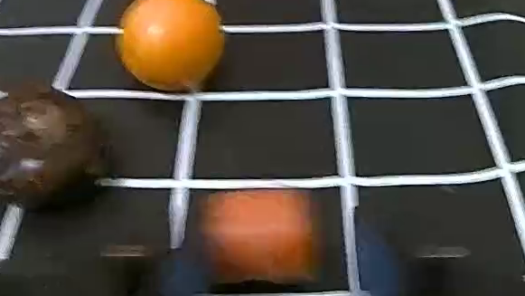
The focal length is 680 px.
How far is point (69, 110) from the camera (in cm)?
17.8
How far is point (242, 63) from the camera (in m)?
0.233
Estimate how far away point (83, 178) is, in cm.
17.5
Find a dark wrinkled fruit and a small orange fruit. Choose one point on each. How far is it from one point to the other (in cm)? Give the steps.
Dark wrinkled fruit: pixel (44, 155), depth ≈ 17.0 cm
Small orange fruit: pixel (170, 44), depth ≈ 20.5 cm
Difference across the image ≈ 4.1 cm
Depth difference = 20.5 - 17.0 = 3.5 cm
Total distance = √(difference across the image² + depth difference²) = √(4.1² + 3.5²) = 5.4 cm
